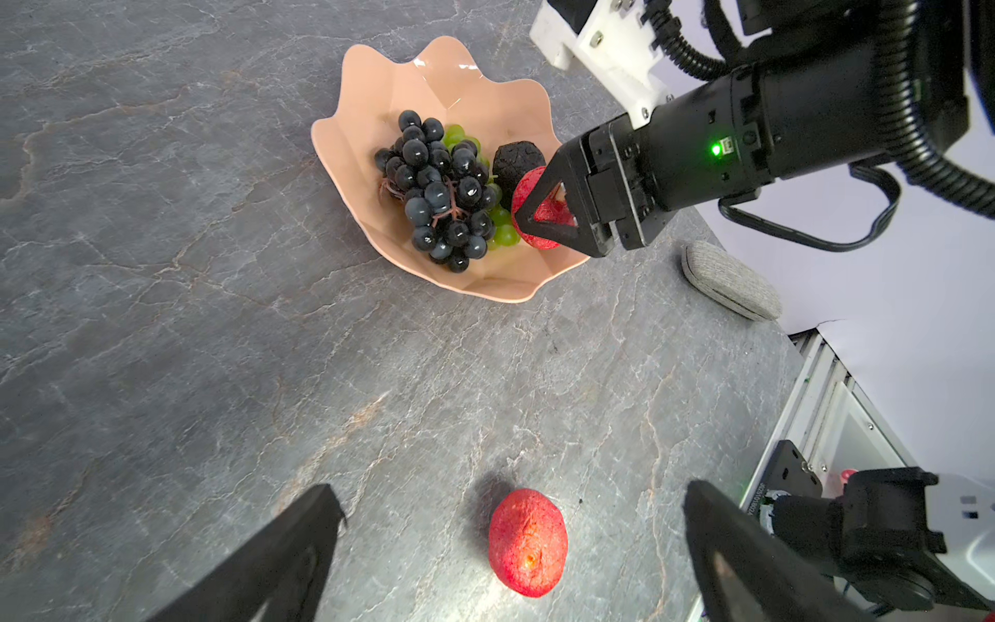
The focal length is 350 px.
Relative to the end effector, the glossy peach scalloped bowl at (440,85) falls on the left.
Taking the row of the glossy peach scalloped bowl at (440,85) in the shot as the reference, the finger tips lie below it.
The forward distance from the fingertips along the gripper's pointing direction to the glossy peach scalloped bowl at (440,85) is 340 millimeters.
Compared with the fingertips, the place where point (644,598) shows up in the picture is lower.
